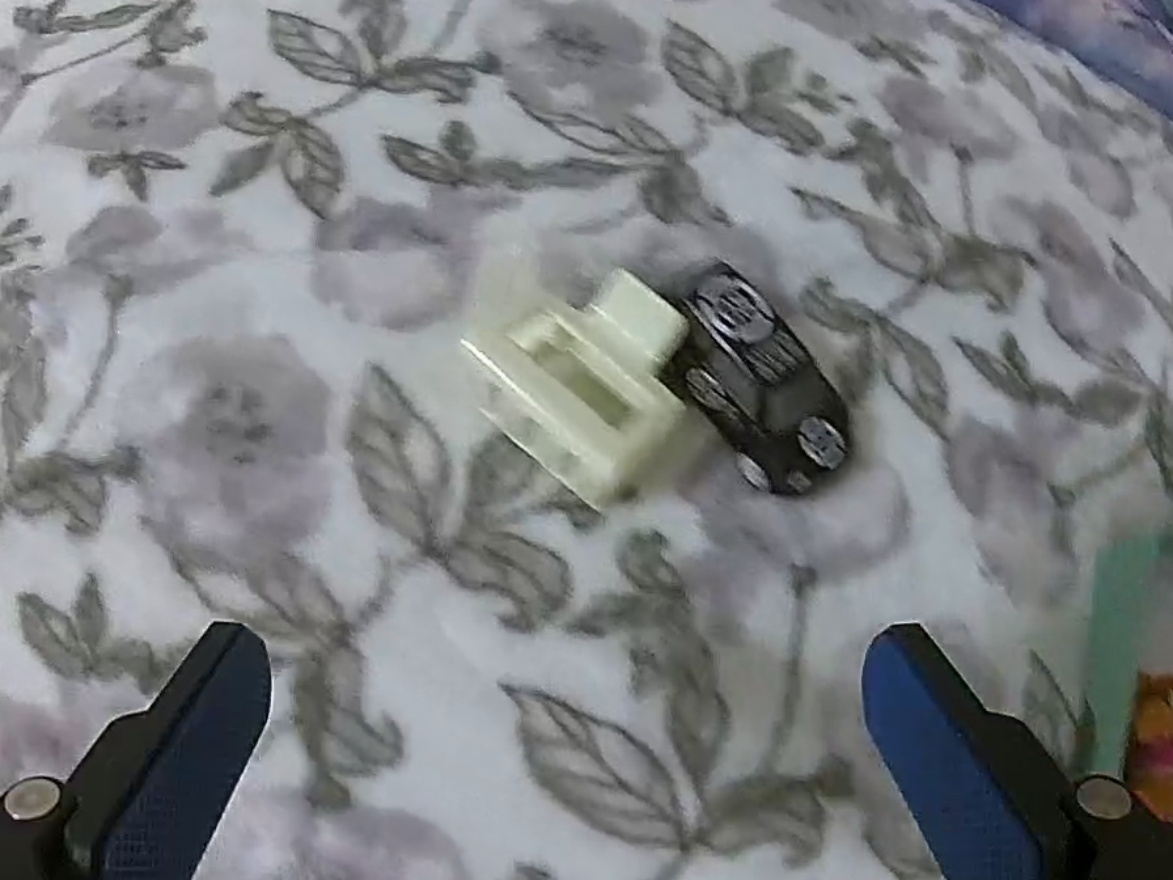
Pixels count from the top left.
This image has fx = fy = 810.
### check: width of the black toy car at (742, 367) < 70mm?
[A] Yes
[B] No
A

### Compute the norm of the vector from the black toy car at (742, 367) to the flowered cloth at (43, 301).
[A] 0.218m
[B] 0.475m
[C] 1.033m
A

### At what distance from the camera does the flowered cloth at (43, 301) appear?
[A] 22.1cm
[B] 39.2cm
A

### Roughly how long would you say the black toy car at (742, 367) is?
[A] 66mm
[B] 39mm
A

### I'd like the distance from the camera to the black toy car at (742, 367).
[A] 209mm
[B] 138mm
A

